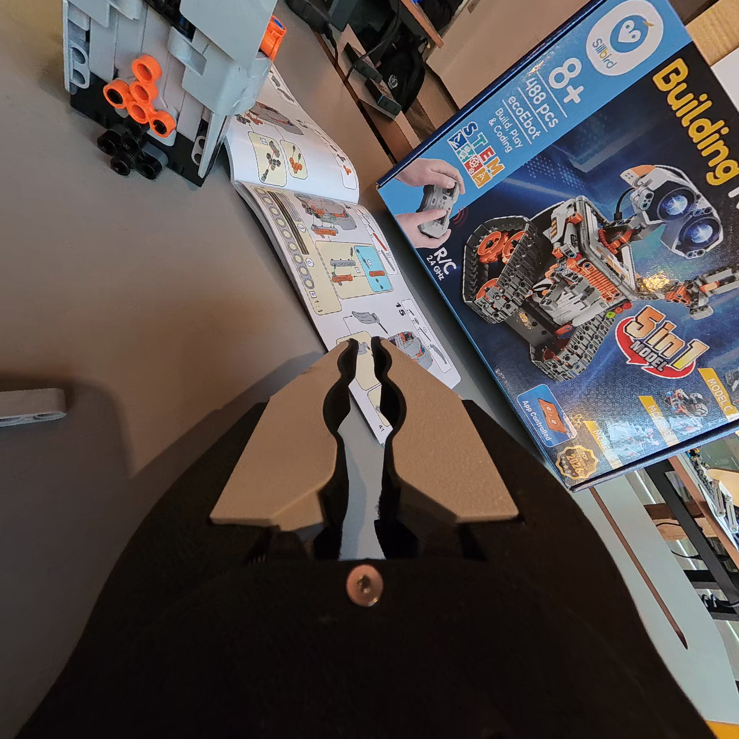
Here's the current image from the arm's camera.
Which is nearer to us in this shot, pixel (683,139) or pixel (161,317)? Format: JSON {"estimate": "pixel (161,317)"}
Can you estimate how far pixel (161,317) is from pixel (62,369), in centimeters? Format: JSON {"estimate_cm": 3.8}
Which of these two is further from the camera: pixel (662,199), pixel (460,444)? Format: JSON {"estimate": "pixel (662,199)"}
